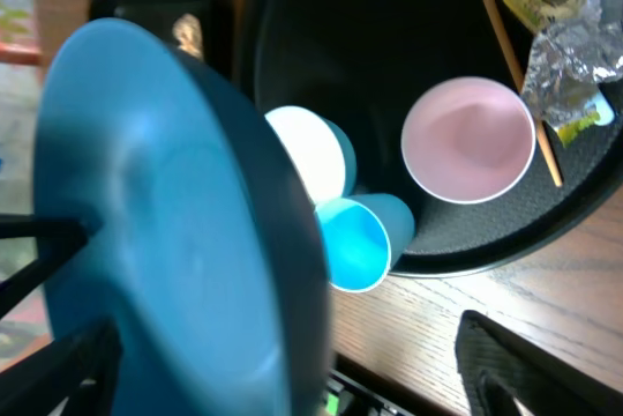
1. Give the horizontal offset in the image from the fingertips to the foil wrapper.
right 7.2 inches
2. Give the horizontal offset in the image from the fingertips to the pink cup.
right 4.5 inches
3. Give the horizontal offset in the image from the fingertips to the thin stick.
right 6.5 inches
